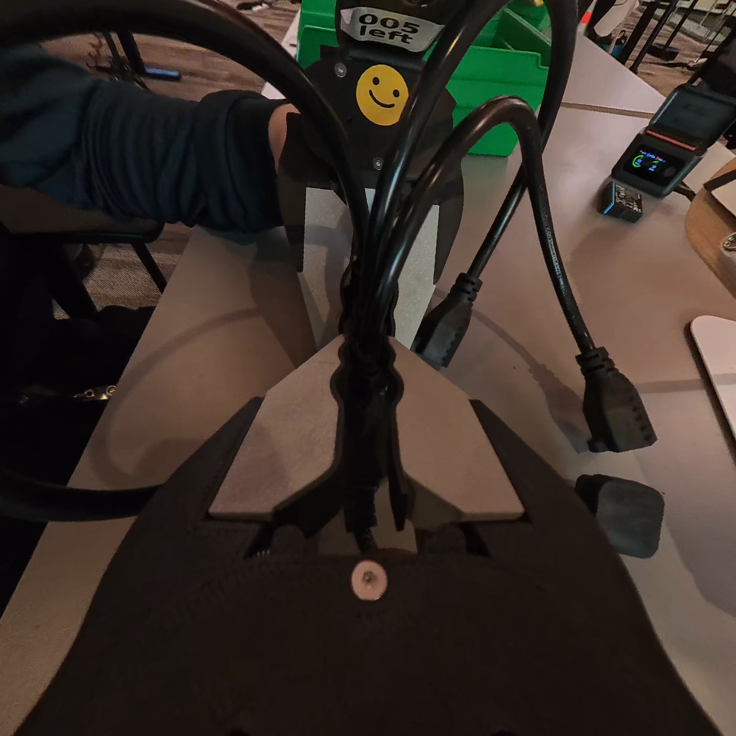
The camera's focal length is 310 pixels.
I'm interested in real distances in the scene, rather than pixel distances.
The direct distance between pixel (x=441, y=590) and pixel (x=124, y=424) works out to 21 cm.
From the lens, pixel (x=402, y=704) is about 4 cm away.
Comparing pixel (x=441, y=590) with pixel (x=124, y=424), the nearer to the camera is pixel (x=441, y=590).
